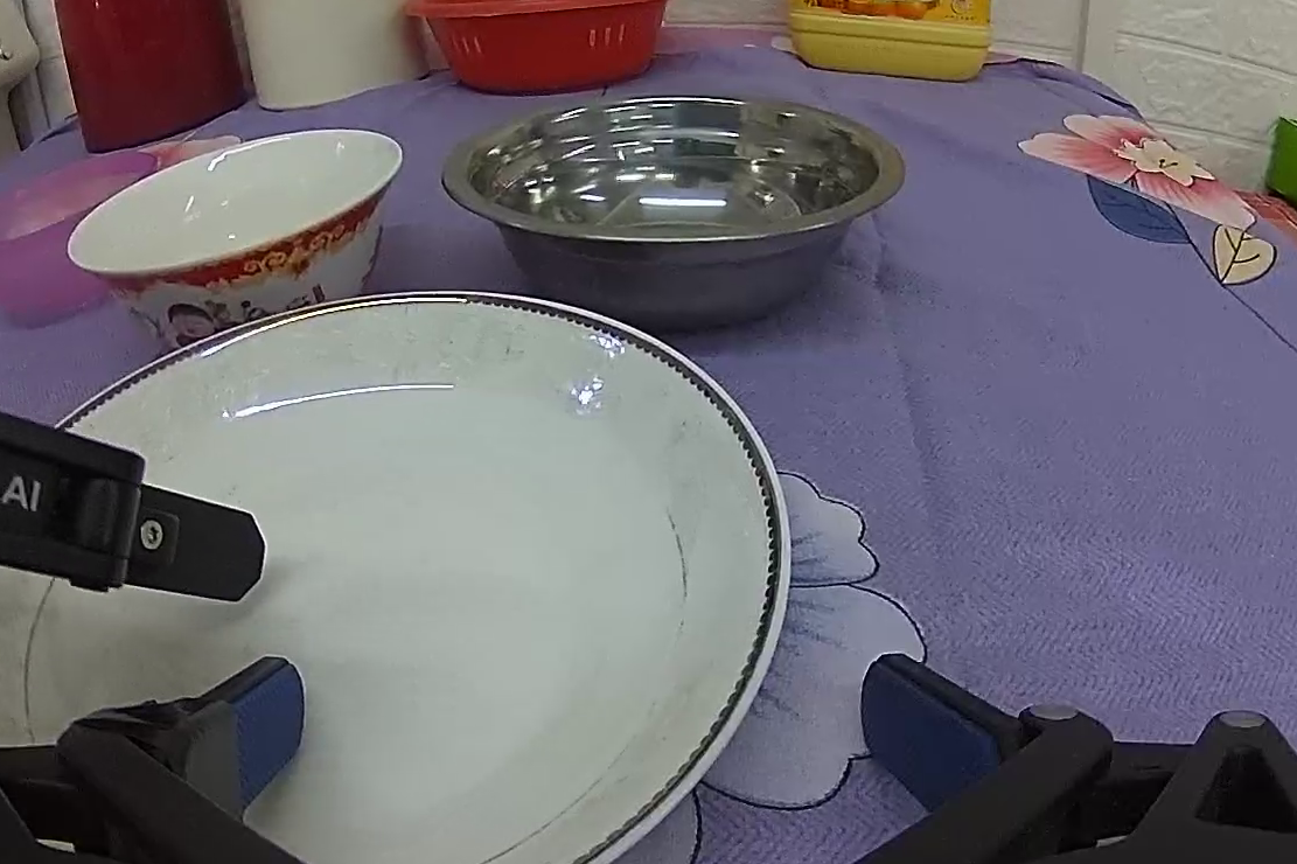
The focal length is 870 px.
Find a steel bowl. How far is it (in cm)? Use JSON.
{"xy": [675, 250], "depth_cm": 21.5}
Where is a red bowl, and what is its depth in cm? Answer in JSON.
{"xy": [584, 34], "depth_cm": 47.4}
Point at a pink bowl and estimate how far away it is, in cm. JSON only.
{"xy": [13, 245], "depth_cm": 26.9}
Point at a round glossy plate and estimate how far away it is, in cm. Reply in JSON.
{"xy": [525, 587], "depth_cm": 17.2}
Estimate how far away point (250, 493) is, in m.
0.196
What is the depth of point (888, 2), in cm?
49.1
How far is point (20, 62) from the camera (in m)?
0.623
